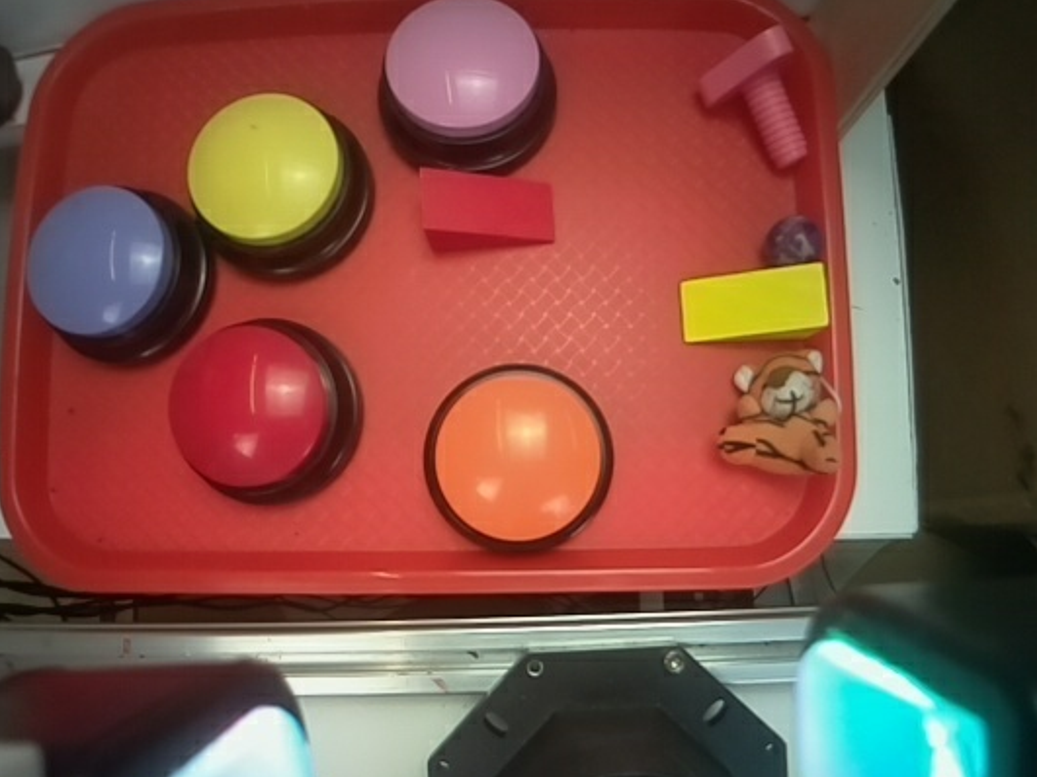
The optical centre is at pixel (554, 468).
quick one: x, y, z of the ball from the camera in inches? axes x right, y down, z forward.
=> (4.4, -4.1, 11.6)
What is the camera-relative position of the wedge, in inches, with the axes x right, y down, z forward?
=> (3.7, -3.0, 11.7)
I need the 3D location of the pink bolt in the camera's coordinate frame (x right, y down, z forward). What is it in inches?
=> (4.0, -7.2, 11.9)
